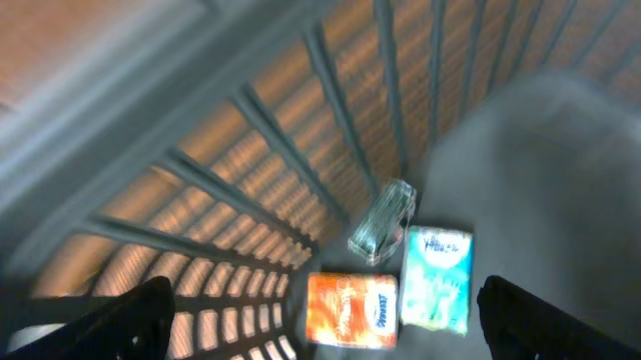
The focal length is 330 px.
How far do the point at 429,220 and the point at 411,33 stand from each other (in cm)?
17.4

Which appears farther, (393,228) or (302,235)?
(393,228)

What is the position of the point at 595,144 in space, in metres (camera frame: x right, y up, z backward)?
(0.241, 0.032, -0.284)

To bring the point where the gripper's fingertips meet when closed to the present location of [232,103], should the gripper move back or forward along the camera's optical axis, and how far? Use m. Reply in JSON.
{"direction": "forward", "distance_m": 0.026}

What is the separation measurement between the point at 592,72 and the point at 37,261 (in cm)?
40.3

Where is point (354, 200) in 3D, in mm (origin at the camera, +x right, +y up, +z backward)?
(25, -16, -262)

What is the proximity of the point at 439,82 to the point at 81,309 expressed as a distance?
0.236 metres

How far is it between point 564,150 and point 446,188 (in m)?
0.109

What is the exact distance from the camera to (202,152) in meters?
0.128

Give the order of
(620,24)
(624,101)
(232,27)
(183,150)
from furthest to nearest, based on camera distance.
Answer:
1. (624,101)
2. (620,24)
3. (183,150)
4. (232,27)

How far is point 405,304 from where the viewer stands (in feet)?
0.820

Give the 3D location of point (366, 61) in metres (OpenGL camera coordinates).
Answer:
(0.020, 0.057, -0.155)

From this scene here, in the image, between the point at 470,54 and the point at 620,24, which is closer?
the point at 470,54

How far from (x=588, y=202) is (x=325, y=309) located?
23.8cm

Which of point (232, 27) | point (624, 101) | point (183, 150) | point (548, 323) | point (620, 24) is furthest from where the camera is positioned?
point (624, 101)

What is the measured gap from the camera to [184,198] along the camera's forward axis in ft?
0.456

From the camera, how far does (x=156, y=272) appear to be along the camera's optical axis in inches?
6.16

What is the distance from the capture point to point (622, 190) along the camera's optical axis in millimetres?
269

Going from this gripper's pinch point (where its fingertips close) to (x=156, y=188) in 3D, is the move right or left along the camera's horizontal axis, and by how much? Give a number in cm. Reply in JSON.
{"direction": "left", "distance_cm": 6.3}

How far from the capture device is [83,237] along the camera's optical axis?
117 millimetres

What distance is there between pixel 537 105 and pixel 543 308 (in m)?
0.296

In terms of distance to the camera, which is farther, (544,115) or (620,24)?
(544,115)

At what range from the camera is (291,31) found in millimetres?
115

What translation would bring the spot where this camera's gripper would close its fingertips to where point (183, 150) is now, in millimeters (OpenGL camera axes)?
(-51, 45, -26)

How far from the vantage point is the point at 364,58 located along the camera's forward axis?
0.153 meters

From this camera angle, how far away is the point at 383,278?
0.262 m

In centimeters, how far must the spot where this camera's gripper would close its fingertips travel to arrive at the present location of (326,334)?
18.7
